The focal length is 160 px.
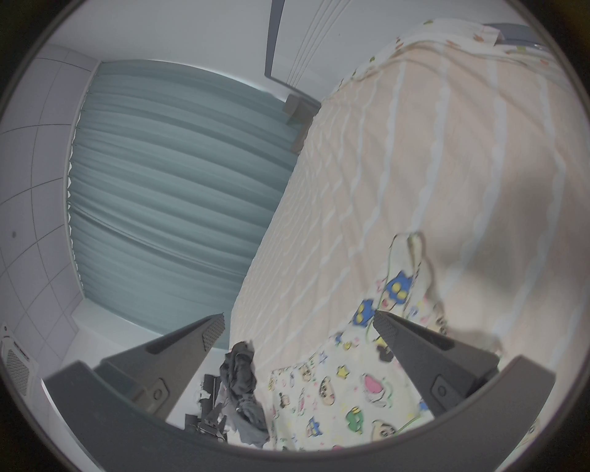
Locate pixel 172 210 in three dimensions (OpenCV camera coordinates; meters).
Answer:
(-1.106, -0.235, 1.221)

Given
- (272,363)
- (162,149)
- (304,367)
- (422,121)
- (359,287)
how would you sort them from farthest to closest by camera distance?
1. (162,149)
2. (272,363)
3. (304,367)
4. (359,287)
5. (422,121)

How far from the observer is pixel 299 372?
0.288m

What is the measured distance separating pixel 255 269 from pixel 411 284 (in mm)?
1012

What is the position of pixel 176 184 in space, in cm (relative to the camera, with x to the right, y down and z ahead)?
(-102.5, -44.7, 114.6)

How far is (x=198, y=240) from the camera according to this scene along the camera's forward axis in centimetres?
139.0

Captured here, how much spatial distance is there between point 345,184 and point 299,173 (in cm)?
53.8

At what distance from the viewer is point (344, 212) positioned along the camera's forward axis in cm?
33.9

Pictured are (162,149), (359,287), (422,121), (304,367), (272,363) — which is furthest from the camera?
(162,149)

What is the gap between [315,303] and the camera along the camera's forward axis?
1.141 feet

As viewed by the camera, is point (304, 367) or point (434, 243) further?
point (304, 367)

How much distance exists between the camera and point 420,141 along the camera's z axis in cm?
15.2

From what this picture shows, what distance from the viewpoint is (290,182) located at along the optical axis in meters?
0.952

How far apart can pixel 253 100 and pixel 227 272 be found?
164.9 centimetres

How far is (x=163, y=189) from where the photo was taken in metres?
1.129

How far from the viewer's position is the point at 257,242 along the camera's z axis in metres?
1.553

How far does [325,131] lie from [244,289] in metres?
1.159

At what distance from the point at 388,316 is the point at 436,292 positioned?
10.7 cm

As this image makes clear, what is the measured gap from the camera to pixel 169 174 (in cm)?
109.5

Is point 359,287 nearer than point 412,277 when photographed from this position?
No

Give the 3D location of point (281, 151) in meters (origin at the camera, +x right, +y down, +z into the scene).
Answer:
(-0.117, -0.736, 1.283)

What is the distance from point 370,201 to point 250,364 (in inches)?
30.60
